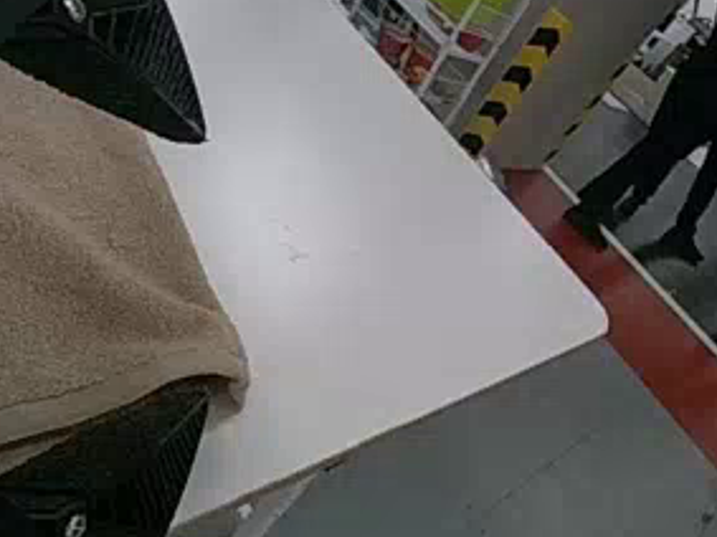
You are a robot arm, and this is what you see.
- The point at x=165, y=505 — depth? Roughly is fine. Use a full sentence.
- The distance between the lens and the point at x=165, y=505 is 0.17 metres.
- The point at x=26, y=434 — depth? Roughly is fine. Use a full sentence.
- The distance between the lens and the point at x=26, y=434 is 0.24 metres.
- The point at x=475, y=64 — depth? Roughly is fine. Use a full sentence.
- The distance between the lens and the point at x=475, y=64 is 2.07 metres.
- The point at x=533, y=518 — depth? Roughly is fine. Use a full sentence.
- The distance between the lens and the point at x=533, y=518 is 1.36 metres.
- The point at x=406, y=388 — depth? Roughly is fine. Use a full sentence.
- The distance between the lens and the point at x=406, y=388 is 0.35 metres.
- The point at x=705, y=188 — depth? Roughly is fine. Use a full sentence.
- The distance between the lens and the point at x=705, y=188 is 2.95 metres.
